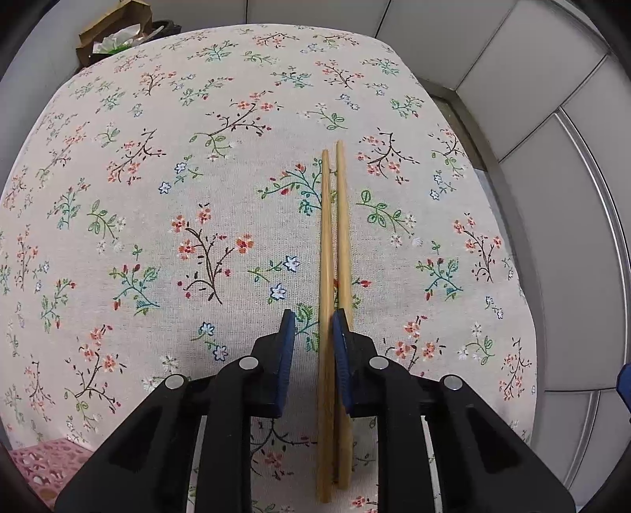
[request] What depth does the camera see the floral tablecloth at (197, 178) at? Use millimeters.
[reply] Roughly 143 mm.
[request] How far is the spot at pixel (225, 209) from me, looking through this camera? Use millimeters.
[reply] Roughly 141 mm.
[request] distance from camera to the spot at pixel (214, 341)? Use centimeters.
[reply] Roughly 11.8 cm.
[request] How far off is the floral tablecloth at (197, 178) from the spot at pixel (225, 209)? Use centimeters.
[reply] Roughly 3.3 cm.
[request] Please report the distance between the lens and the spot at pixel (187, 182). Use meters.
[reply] Roughly 0.140 m.
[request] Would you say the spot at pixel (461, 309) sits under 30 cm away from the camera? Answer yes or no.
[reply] Yes.
